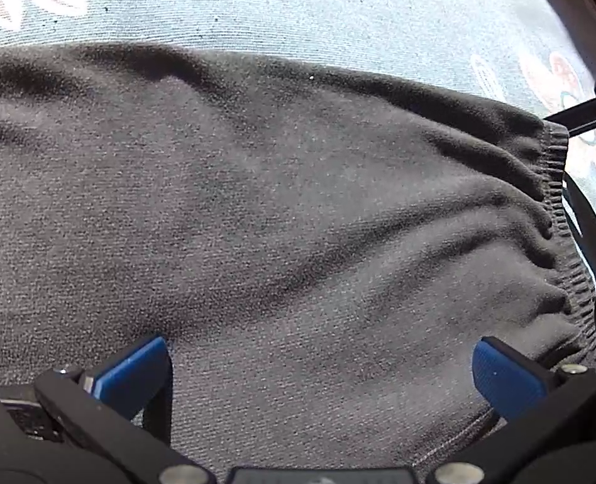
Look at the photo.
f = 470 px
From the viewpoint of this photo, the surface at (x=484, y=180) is 230 millimetres away.
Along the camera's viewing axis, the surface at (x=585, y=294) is 238 millimetres out.
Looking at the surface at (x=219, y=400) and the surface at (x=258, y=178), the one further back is the surface at (x=258, y=178).
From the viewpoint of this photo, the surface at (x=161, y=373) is 128 millimetres away.
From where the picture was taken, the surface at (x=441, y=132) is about 225 millimetres away.
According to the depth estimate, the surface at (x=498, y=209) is 231 millimetres from the camera.
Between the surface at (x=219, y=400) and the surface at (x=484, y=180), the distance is 172 millimetres.
